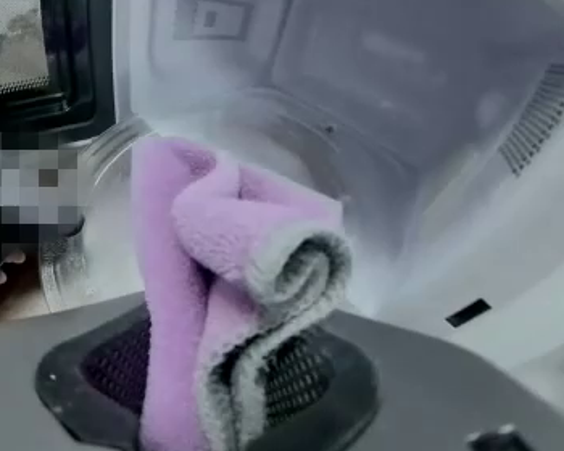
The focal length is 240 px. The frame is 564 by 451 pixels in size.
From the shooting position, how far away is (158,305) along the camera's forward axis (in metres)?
0.073

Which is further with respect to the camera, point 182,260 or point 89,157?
point 89,157

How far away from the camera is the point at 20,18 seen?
0.242 ft

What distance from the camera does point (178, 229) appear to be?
78 millimetres

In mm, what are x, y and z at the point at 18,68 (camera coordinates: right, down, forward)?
(-219, -126, 100)

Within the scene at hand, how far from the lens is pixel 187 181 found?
0.306 feet

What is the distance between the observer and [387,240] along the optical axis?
0.681 feet

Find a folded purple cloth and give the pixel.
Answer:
(218, 279)

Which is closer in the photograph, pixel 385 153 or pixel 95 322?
pixel 95 322

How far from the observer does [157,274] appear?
7.6 centimetres

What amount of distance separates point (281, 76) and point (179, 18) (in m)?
0.204

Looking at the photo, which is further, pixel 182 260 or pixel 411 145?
pixel 411 145

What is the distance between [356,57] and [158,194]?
0.340m

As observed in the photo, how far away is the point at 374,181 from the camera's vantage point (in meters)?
0.266

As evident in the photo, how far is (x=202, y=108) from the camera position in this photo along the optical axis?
0.251 m

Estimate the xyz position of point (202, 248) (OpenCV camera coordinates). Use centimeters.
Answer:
(-2.3, 0.8, 7.1)

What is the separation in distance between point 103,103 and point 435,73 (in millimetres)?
385

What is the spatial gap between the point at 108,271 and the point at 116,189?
6.9 cm
